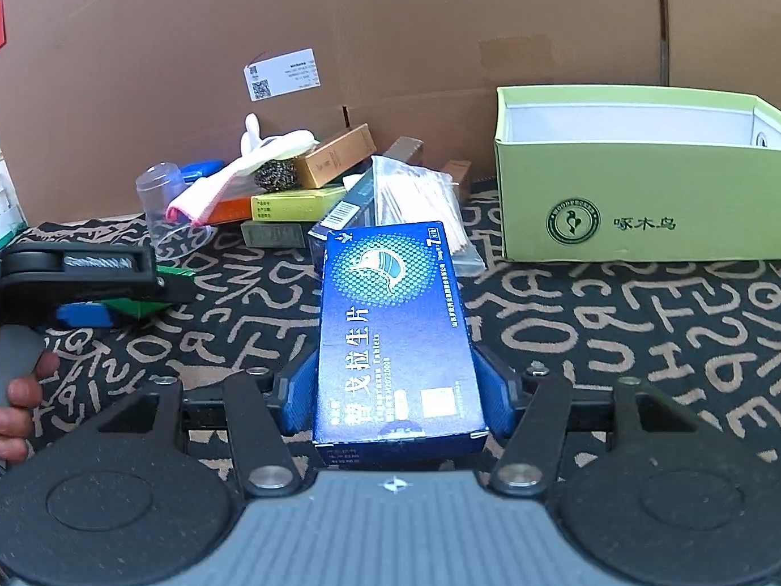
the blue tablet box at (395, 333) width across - 4.9 cm
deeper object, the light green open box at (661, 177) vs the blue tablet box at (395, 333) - the light green open box
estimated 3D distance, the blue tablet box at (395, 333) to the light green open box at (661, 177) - 20.3 cm
